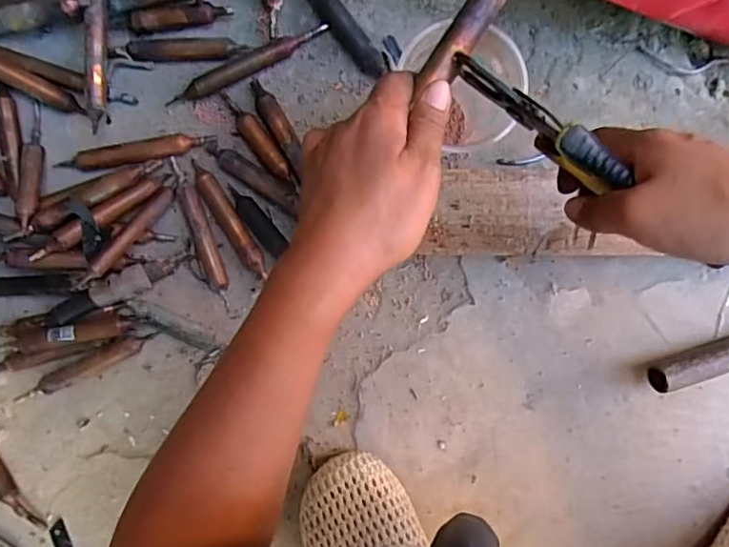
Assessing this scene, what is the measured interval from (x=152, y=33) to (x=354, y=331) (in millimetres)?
328

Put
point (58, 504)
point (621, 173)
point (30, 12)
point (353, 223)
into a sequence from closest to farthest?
point (353, 223) < point (621, 173) < point (30, 12) < point (58, 504)

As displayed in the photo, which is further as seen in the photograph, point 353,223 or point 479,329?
point 479,329

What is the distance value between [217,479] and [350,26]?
1.287 feet

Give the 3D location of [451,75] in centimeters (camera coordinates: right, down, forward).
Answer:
(4.9, -11.2, 32.5)

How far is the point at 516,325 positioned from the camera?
0.527 metres

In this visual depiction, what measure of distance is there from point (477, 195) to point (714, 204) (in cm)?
21.5

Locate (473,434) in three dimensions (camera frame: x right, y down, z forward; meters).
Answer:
(0.099, 0.148, 0.529)

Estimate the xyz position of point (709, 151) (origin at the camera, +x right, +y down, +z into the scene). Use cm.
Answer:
(16.7, -6.0, 28.7)

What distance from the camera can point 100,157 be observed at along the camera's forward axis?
506 mm

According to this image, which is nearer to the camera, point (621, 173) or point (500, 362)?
point (621, 173)

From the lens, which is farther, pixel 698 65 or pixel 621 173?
pixel 698 65

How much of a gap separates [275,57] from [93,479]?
43.3cm

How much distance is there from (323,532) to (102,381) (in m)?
0.247

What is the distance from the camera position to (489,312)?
1.731 ft

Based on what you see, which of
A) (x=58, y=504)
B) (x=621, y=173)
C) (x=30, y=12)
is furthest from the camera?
(x=58, y=504)

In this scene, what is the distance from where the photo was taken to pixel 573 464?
0.532 m

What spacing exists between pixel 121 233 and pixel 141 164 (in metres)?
0.065

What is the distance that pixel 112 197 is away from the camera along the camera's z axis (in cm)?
49.3

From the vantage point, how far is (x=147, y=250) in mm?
523

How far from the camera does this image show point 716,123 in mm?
529

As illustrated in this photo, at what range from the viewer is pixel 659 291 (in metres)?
0.530

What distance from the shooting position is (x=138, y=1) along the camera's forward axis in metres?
0.491
